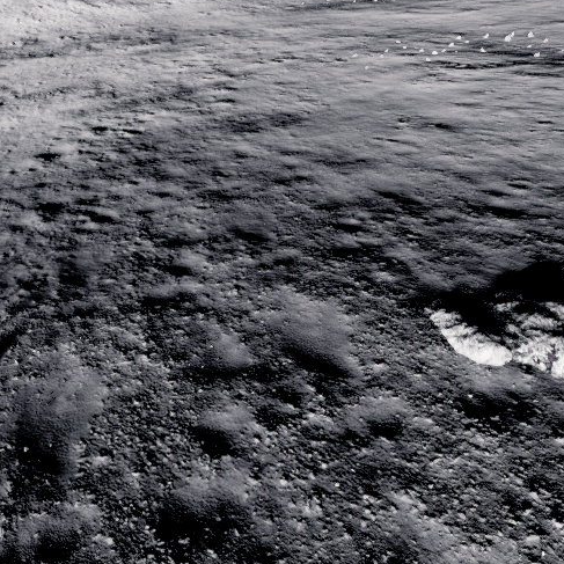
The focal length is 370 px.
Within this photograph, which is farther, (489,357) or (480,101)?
(480,101)

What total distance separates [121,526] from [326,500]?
93.7 inches

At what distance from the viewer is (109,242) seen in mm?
9253

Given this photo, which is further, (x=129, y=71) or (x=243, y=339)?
(x=129, y=71)

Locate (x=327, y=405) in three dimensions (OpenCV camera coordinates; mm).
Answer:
(641, 1771, 5313)

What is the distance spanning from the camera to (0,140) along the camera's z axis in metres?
17.4

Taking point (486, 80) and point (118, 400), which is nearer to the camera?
point (118, 400)

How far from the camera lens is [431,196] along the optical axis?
9893 mm

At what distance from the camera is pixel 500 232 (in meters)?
8.37

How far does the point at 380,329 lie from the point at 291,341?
152 centimetres

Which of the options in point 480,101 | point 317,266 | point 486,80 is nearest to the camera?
point 317,266

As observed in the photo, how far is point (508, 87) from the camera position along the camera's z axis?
15.9 meters

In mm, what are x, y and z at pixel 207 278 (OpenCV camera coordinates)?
(-1570, -69, 7792)

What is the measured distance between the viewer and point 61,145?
15.9 meters

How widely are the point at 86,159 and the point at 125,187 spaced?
13.3ft

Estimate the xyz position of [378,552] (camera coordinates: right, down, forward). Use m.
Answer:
(1.00, 2.84, 3.92)

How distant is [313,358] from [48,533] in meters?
4.00

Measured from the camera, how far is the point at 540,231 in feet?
27.2

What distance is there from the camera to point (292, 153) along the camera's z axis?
12.8 metres

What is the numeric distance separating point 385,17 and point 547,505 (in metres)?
35.5

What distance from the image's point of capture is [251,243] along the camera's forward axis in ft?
28.6

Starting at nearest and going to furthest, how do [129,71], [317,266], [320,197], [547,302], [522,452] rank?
[522,452] → [547,302] → [317,266] → [320,197] → [129,71]

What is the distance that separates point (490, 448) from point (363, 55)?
23.5m
